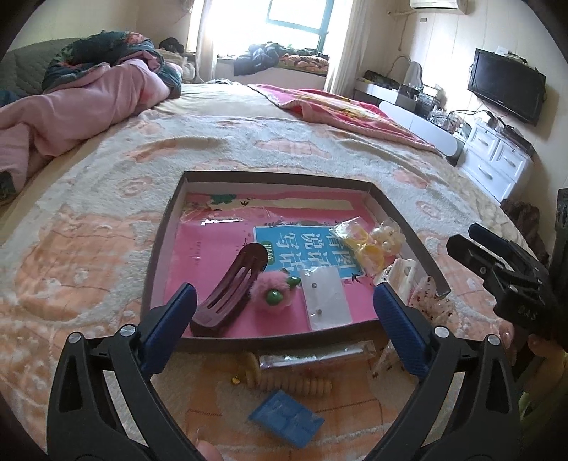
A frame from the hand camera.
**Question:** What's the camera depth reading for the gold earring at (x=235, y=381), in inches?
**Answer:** 4.9

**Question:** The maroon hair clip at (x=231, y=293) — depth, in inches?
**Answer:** 7.3

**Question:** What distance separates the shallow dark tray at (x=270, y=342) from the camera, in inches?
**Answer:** 5.3

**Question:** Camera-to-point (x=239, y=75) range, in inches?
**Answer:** 83.6

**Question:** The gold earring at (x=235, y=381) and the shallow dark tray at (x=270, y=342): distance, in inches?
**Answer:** 1.6

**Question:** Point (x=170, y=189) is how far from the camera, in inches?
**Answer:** 12.2

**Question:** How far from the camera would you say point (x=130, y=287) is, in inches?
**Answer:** 6.9

